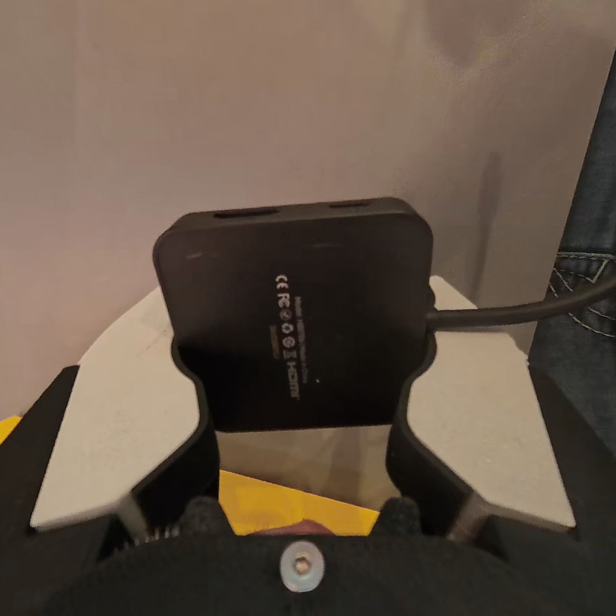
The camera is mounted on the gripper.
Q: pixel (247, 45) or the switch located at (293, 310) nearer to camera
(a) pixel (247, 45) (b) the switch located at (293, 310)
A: b
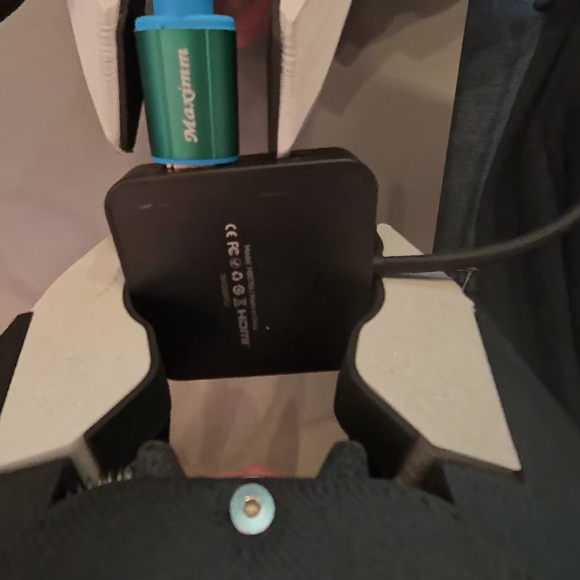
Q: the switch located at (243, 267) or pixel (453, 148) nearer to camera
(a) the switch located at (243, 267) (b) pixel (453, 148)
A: a
